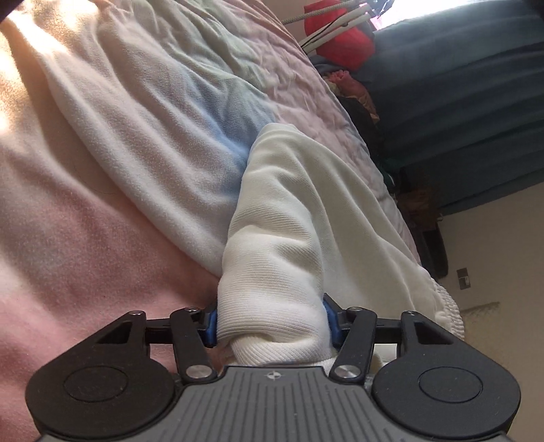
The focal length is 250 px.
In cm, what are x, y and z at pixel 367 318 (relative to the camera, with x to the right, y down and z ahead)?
(3.7, 3.2, 9.3)

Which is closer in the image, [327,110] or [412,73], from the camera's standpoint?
[327,110]

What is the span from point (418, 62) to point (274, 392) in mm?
1665

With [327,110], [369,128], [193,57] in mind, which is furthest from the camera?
[369,128]

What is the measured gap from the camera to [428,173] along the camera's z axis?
1599 mm

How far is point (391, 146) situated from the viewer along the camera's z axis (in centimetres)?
153.3

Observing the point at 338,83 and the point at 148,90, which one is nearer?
the point at 148,90

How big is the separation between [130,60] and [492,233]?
2203mm

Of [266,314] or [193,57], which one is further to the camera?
[193,57]

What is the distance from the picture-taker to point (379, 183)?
637 millimetres

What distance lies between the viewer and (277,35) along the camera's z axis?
0.371 metres

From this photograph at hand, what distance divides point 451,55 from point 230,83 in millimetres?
1574

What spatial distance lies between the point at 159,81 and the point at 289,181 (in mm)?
124

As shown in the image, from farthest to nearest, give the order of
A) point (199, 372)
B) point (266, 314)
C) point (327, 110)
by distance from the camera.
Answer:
point (327, 110), point (266, 314), point (199, 372)

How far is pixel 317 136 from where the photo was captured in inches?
15.80

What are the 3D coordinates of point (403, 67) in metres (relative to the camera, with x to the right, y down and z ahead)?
(0.747, -0.989, 1.090)

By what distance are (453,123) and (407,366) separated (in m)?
1.837

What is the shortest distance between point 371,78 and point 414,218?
0.981 meters

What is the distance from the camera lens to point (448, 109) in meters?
1.195

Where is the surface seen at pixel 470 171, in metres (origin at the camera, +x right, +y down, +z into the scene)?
(1.492, -0.495, 1.455)

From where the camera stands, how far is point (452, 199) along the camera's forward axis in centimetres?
168.6

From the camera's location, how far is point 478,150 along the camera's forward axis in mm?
1309

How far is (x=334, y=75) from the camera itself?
1109 millimetres
